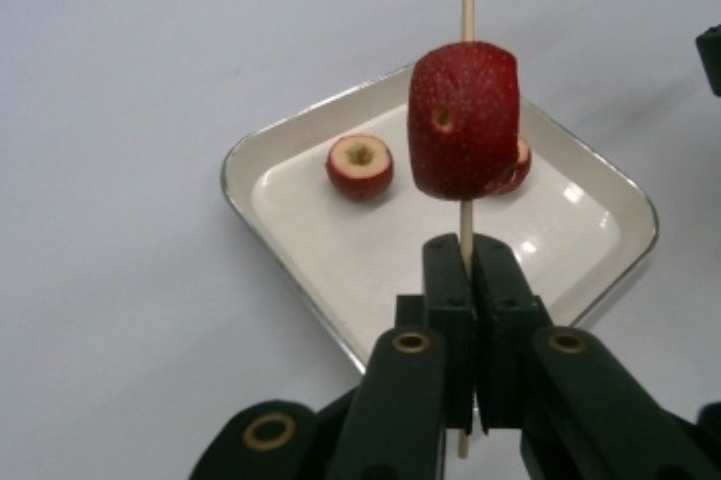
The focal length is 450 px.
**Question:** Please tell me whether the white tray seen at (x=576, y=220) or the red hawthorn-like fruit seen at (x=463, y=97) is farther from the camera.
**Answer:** The white tray.

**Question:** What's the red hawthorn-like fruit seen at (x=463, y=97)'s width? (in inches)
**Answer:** 0.9 in.

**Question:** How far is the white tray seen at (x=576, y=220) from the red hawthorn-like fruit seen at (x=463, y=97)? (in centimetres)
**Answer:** 14.5 cm.

